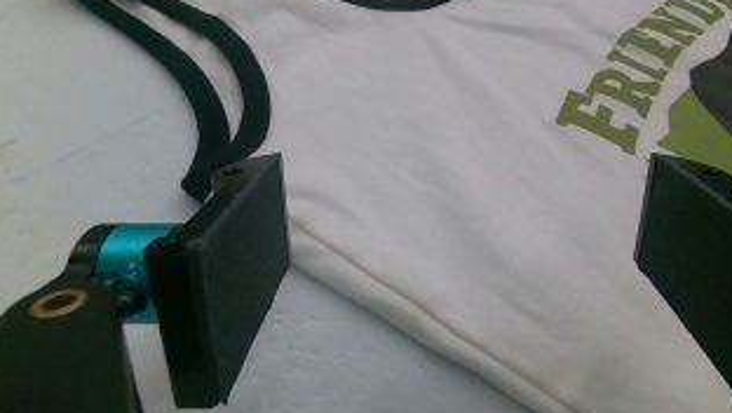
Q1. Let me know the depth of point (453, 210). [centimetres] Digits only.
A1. 15.1

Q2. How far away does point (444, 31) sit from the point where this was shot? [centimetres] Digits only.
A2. 21.6

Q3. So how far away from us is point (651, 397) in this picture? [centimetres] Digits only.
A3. 11.3

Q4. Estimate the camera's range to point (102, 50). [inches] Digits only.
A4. 8.2

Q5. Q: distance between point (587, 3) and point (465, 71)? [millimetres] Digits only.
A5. 86

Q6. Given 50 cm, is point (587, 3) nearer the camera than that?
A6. yes

